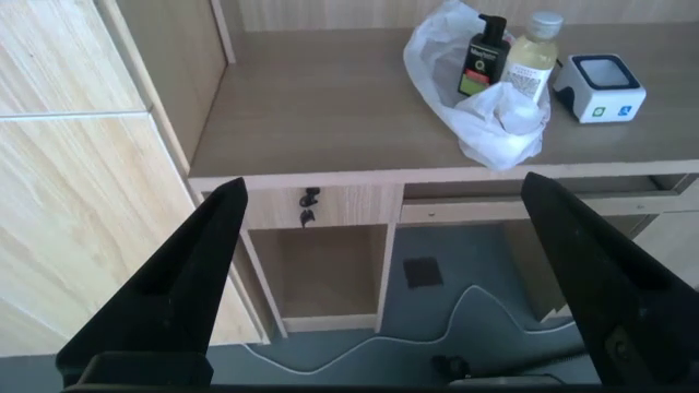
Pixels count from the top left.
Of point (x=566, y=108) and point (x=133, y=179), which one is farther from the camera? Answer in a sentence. I think point (x=566, y=108).
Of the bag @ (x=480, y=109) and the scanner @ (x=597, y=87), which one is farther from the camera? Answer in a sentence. I think the scanner.
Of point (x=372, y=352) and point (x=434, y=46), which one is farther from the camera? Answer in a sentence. I think point (x=372, y=352).
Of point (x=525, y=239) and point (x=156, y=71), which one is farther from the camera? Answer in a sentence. I think point (x=525, y=239).
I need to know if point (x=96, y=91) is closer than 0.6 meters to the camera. Yes.
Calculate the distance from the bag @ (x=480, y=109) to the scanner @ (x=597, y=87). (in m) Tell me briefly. Estimated: 0.226 meters.
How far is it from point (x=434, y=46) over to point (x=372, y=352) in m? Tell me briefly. Straight line: 0.731 meters.
